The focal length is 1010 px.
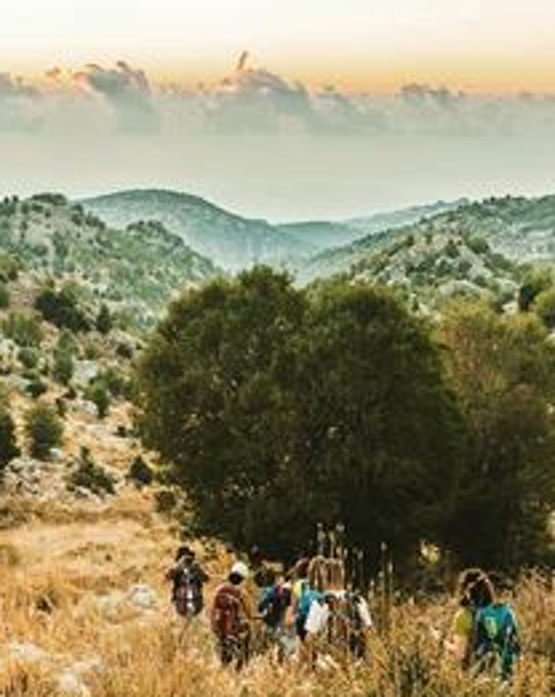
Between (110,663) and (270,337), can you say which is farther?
(270,337)

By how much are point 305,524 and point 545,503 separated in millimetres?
6407

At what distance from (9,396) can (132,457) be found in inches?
329

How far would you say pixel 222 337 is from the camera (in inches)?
878

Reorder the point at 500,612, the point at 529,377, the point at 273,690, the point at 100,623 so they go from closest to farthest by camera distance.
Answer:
the point at 273,690 → the point at 500,612 → the point at 100,623 → the point at 529,377

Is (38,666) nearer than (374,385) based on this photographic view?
Yes

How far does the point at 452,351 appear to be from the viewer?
83.0 feet

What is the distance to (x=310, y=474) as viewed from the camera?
68.6ft

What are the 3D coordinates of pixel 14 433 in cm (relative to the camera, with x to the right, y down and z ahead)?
(-1093, 358, 4102)

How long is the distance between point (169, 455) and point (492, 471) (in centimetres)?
749

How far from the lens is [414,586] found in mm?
20387

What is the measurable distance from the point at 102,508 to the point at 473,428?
61.1 feet

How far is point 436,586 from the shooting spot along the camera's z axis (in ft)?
71.9

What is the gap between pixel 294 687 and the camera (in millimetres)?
6550

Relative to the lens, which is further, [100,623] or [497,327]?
[497,327]

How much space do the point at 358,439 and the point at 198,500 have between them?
3881 mm

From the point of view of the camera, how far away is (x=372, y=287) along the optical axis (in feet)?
75.0

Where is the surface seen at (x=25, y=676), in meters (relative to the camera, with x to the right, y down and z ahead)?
(-1.70, 2.23, 6.59)

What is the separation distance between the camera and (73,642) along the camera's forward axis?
9.31m

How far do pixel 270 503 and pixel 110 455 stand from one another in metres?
30.7

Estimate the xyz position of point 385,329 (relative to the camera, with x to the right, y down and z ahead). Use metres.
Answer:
(2.21, -0.35, 21.56)

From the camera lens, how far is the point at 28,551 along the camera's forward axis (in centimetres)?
2884

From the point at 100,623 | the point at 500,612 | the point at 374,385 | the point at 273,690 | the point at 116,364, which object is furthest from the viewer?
the point at 116,364
